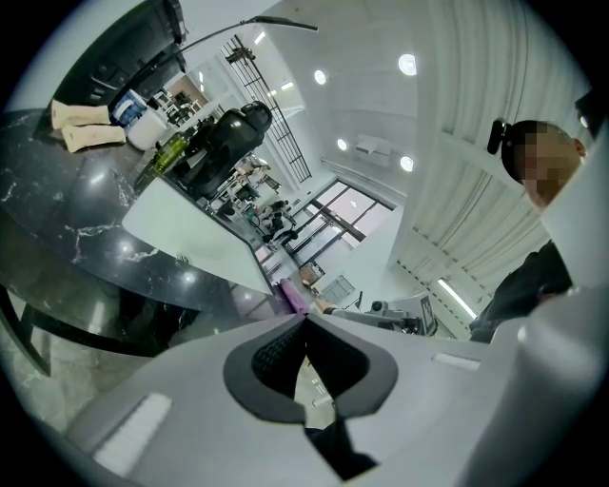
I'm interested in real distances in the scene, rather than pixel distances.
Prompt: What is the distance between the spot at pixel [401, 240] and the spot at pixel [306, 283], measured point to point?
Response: 277 centimeters

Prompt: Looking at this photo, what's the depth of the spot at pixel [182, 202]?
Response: 34 centimeters

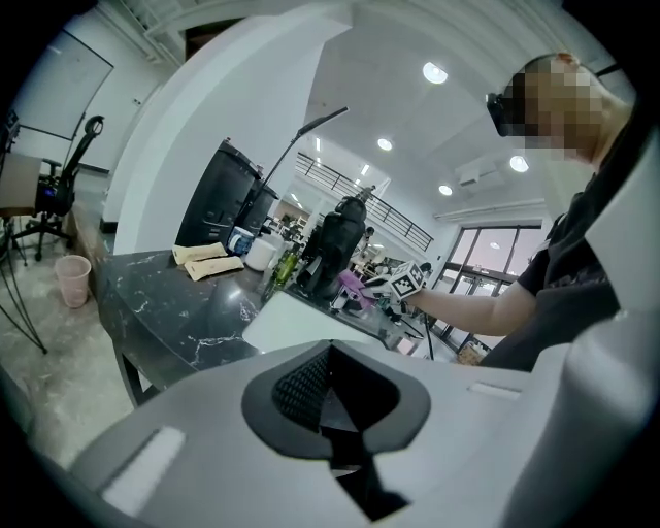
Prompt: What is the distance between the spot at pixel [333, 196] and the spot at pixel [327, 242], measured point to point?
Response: 502 centimeters

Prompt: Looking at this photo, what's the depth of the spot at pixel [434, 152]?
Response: 349 centimeters

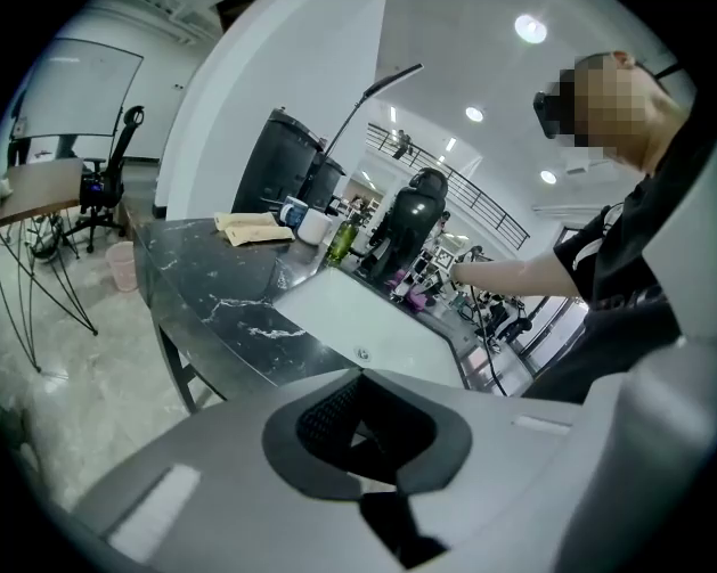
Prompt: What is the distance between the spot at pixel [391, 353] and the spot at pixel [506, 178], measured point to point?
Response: 674 centimeters

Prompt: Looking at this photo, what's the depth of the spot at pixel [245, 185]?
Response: 83 centimeters

